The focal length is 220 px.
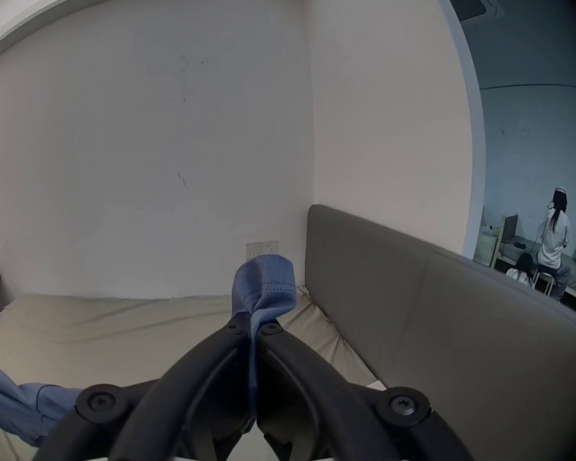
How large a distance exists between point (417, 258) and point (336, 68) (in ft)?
2.845

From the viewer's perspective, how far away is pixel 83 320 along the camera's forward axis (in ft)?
2.229

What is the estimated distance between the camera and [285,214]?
1.169 meters

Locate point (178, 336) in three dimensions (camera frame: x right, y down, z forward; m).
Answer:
(-0.457, 0.466, 0.781)

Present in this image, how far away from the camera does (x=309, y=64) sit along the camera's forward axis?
1.000 meters

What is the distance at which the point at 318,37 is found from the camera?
2.807 ft

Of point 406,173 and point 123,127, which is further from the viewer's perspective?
point 123,127

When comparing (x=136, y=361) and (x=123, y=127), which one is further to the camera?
(x=123, y=127)

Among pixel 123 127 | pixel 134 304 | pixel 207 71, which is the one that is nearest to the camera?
pixel 123 127

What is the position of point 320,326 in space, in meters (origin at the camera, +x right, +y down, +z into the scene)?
(0.161, 0.442, 0.937)

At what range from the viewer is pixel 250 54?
880 mm

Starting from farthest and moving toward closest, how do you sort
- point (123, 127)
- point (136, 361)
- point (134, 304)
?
point (134, 304) > point (123, 127) > point (136, 361)

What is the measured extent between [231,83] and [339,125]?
0.572m

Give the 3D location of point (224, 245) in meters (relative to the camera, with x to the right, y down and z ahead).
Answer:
(-0.331, 0.077, 1.091)

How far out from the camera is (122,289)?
3.082ft

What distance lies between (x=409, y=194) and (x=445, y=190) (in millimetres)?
129

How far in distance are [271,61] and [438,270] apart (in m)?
1.190

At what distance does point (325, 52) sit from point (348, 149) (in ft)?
1.792

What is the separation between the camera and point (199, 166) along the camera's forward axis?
3.117ft

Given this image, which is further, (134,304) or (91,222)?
(134,304)

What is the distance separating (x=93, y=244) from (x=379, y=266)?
4.364ft

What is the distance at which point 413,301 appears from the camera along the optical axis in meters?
0.526

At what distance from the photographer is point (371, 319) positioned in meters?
0.692
